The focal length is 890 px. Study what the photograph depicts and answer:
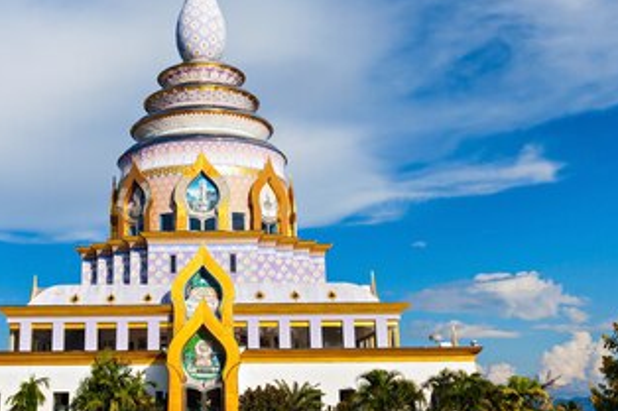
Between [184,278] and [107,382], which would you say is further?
[184,278]

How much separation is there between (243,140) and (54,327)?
15.1 meters

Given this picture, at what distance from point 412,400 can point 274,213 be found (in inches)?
631

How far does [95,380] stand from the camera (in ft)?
114

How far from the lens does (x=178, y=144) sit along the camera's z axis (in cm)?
4934

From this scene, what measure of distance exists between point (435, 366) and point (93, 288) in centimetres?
1698

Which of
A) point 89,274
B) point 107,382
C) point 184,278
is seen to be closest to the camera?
point 107,382

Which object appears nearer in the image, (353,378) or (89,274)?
(353,378)

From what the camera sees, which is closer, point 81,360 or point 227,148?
point 81,360

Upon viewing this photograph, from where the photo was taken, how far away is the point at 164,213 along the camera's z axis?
1909 inches

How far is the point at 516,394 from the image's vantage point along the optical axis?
35.5 m

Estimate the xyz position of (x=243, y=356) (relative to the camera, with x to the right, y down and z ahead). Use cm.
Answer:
(-298, 676, 4000)

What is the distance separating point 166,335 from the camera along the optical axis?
42350 mm

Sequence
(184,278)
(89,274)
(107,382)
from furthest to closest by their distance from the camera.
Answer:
(89,274) > (184,278) > (107,382)

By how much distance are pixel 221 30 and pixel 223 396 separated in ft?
77.9

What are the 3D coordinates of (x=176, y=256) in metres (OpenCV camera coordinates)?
(-6.89, 2.66, 45.90)

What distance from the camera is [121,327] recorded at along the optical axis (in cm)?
4223

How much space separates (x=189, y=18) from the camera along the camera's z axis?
52.8 m

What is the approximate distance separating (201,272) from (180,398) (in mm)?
6056

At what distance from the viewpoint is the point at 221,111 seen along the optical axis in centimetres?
5067

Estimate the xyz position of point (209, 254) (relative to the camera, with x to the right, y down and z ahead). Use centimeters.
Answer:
(-472, 233, 4213)

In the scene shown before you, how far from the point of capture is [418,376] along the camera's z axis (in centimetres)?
4091

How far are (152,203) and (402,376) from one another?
16949mm
